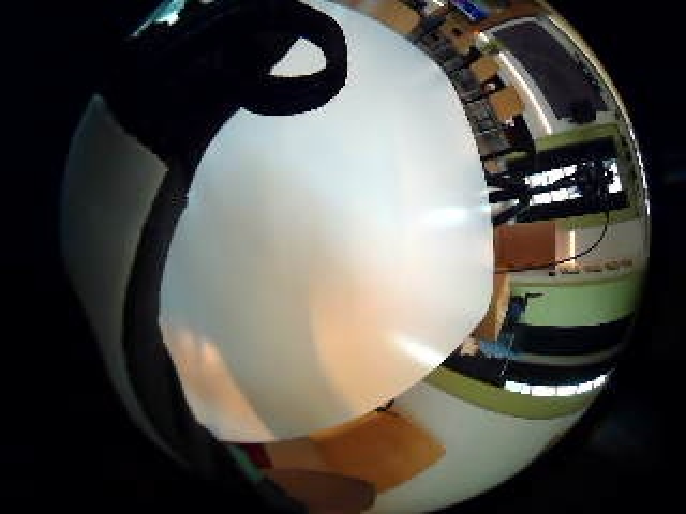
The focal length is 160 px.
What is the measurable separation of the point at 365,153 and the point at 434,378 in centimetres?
141.3

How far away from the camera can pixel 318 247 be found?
101 millimetres

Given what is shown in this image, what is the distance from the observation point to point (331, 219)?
4.15 inches

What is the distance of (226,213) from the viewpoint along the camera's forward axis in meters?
0.075

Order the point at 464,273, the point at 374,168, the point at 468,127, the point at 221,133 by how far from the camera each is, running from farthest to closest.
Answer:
the point at 468,127 → the point at 464,273 → the point at 374,168 → the point at 221,133

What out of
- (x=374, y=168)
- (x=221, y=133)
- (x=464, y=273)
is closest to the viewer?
(x=221, y=133)

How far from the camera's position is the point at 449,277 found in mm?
180

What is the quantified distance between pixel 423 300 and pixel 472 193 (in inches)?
8.71

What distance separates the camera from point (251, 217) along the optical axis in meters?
0.082

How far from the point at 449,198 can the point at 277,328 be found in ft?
0.751

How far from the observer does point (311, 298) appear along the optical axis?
99 mm

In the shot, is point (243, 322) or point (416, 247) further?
point (416, 247)

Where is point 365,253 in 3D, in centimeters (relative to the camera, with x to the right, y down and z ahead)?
(1.3, 0.5, 11.8)

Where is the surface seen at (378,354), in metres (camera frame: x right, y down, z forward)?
(0.027, 0.096, 0.126)

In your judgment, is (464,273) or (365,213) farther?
(464,273)

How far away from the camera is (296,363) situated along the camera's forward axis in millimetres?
92

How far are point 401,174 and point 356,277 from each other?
0.337 ft

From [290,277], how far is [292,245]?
0.020 m

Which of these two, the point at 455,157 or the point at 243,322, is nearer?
the point at 243,322

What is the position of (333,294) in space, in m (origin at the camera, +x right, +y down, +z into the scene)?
(-0.010, 0.032, 0.105)

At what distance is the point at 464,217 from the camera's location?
0.206m

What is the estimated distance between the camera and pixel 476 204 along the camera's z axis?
0.789ft

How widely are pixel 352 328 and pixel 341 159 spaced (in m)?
0.125
